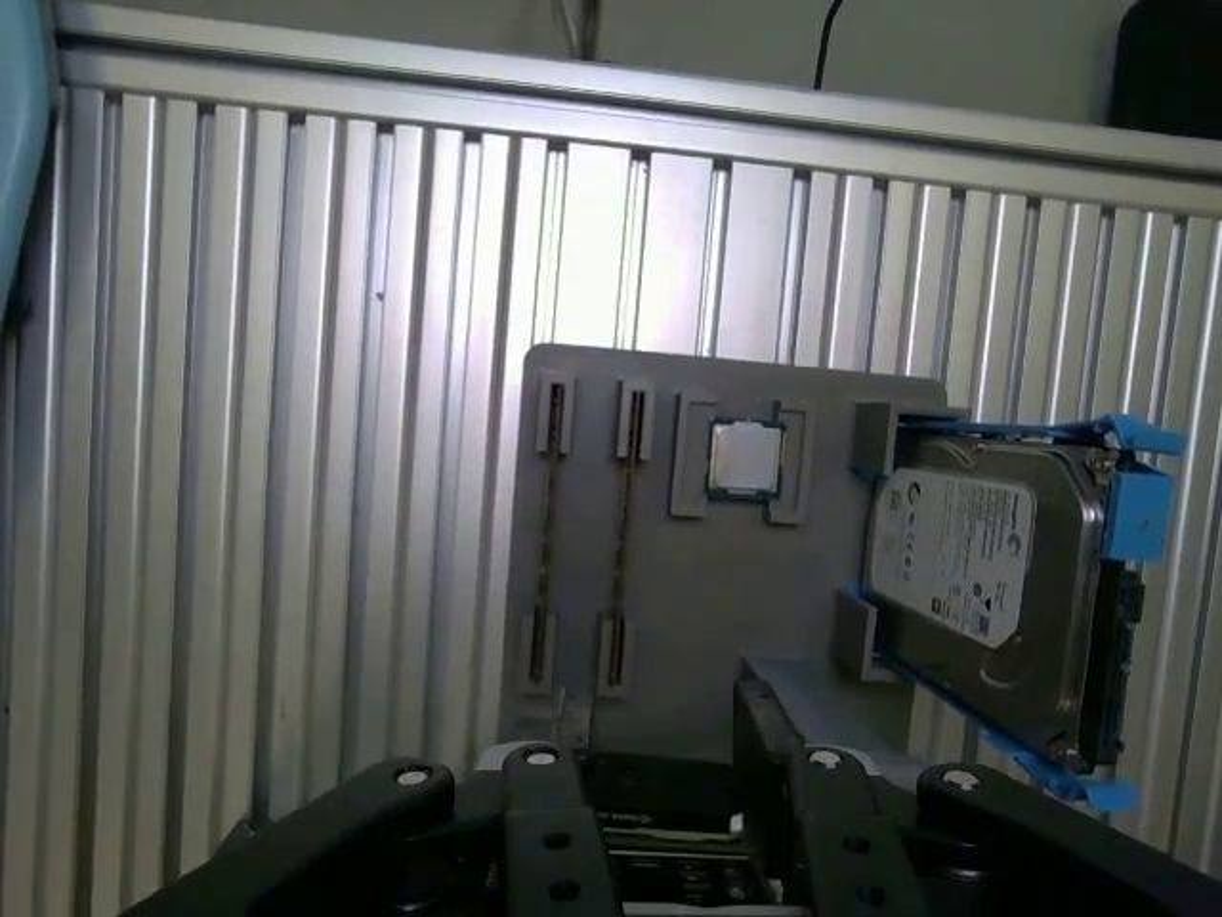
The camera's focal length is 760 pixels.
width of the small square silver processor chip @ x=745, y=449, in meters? About 0.033 meters, judging by the image.
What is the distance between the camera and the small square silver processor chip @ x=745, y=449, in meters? The small square silver processor chip @ x=745, y=449 sits about 0.350 meters away.
